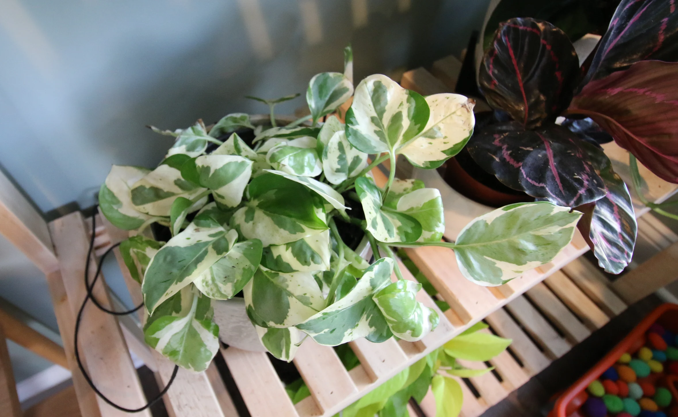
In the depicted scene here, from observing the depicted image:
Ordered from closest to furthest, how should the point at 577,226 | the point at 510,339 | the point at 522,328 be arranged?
the point at 577,226
the point at 510,339
the point at 522,328

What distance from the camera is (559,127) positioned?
1.43ft

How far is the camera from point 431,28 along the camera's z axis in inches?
30.7

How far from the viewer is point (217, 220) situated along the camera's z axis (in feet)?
1.27

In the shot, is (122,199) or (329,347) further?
(329,347)

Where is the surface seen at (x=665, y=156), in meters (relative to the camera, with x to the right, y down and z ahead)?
(0.30, -0.05, 0.35)

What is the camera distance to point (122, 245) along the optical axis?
397mm

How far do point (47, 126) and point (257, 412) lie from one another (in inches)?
18.4

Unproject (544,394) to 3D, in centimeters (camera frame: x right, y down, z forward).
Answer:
(57, 52, 106)

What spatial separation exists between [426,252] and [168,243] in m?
0.38

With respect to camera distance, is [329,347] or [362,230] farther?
[329,347]

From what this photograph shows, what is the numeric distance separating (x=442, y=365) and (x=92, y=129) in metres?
0.83

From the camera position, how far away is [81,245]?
0.60 metres

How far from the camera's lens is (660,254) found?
84 cm

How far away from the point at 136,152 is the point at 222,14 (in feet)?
0.86

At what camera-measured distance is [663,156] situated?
35 centimetres

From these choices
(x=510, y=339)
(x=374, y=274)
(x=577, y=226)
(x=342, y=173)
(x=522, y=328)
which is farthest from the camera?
(x=522, y=328)

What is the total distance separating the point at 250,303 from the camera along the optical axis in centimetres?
36

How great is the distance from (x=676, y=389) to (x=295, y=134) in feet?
3.96

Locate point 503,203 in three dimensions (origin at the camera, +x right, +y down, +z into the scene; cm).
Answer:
(22, -1, 52)

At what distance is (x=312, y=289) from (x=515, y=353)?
0.75 metres

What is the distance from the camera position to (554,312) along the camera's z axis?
91 centimetres

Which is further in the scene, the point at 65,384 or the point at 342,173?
the point at 65,384
